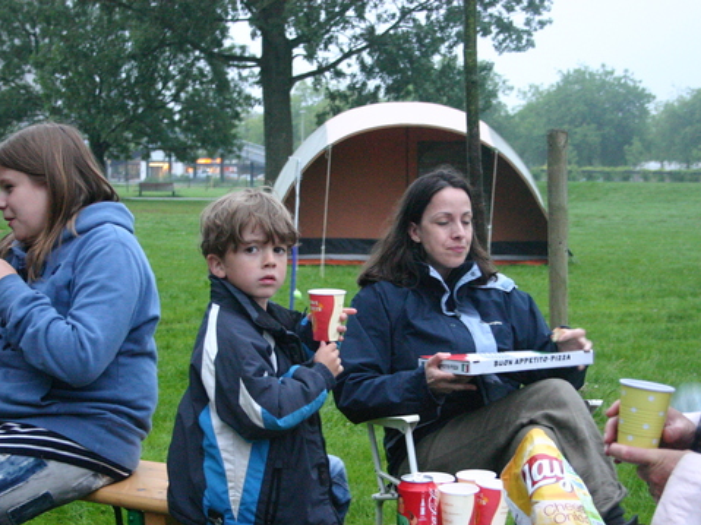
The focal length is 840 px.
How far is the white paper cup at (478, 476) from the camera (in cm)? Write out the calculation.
Edge pixels: (455, 475), (496, 476)
Physical span ≈ 11.9 cm
Apparent span = sqrt((496 - 455)^2 + (476 - 475)^2) = 41 px
Depth = focal length * physical span / apparent span = 840 * 11.9 / 41 = 243.8 cm
